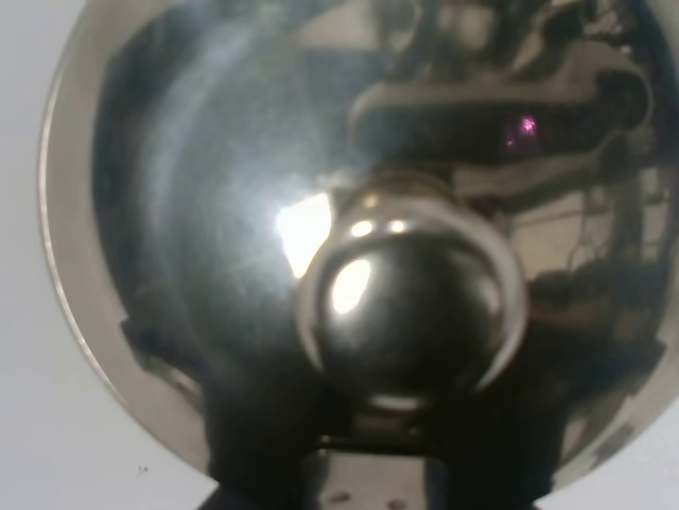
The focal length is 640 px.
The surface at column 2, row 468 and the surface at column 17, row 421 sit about 2.1 cm from each other.
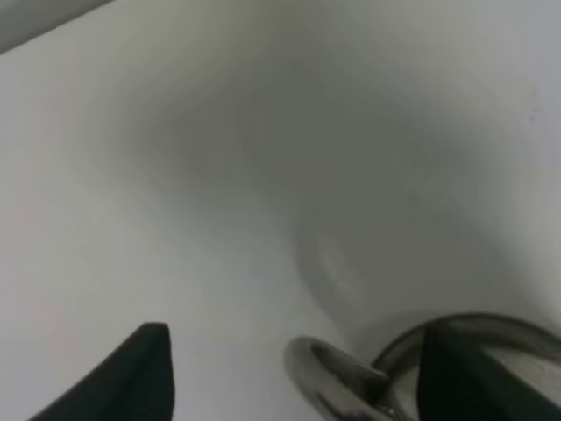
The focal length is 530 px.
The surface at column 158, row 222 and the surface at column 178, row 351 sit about 6.0 cm from each other.
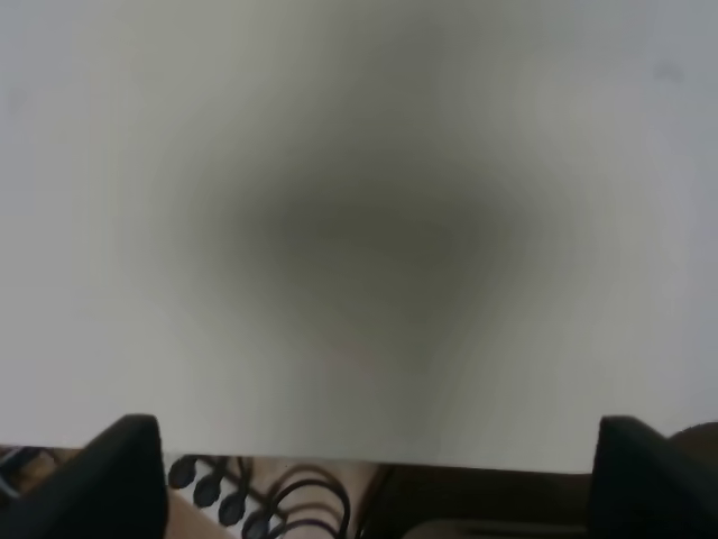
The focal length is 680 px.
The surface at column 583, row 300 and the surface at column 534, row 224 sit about 4.0 cm from each other.
